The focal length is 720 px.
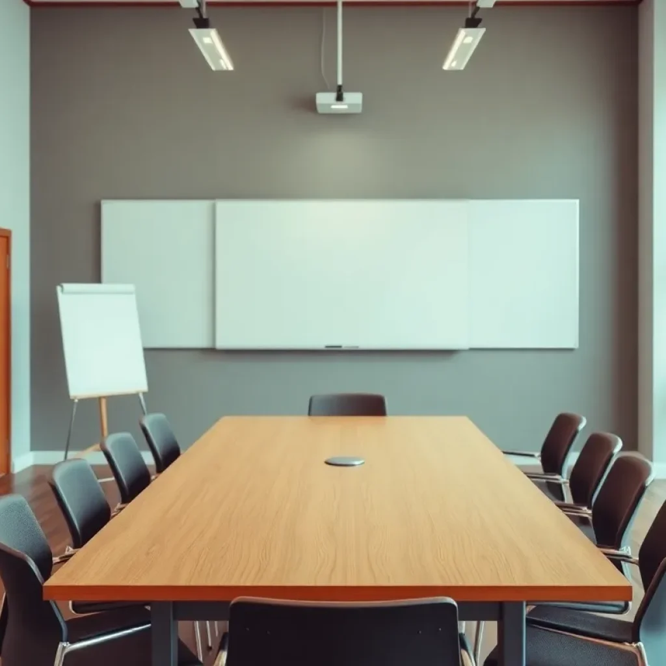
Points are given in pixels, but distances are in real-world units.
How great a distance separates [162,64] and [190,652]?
5.64 m

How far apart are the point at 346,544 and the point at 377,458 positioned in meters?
1.18

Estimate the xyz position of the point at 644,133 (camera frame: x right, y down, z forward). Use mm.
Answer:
(2739, -1751, 6281)

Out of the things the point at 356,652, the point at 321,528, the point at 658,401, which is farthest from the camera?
the point at 658,401

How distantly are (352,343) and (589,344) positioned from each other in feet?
7.06

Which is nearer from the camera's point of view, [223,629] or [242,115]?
[223,629]

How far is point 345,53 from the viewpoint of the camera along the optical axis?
21.2 ft

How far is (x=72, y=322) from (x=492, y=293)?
3.63 metres

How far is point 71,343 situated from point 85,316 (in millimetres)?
271

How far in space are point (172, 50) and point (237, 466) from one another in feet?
15.7

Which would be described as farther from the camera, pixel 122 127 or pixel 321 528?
pixel 122 127

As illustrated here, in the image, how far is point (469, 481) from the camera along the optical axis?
2779 mm

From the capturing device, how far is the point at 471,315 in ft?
21.1

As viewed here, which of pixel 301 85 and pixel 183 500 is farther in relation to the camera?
pixel 301 85

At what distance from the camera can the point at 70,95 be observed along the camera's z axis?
6527 millimetres

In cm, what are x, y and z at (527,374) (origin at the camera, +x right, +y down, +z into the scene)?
(177, 37, 648)

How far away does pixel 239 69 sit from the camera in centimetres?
649

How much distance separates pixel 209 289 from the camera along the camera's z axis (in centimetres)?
647

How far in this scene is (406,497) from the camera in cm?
254

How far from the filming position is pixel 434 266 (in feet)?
21.0

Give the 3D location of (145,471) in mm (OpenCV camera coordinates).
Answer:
(-926, 685, 3527)

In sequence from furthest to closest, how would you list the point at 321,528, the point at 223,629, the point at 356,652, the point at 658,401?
the point at 658,401 → the point at 223,629 → the point at 321,528 → the point at 356,652

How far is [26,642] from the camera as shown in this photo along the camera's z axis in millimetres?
2057
